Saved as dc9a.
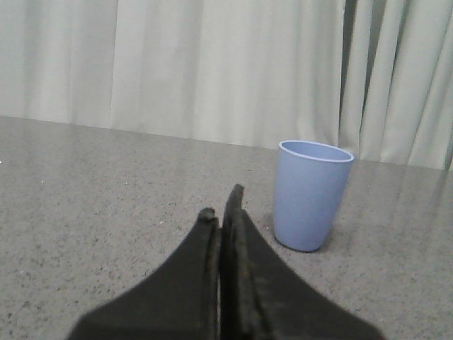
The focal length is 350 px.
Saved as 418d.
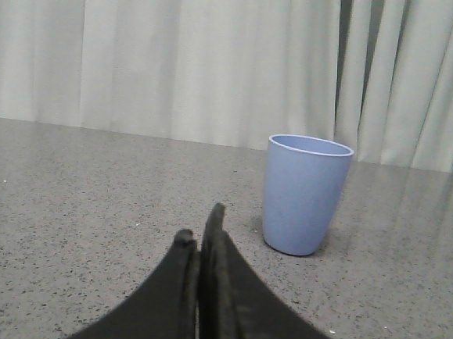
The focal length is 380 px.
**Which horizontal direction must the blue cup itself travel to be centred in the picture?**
left

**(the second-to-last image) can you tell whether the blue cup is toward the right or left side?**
right

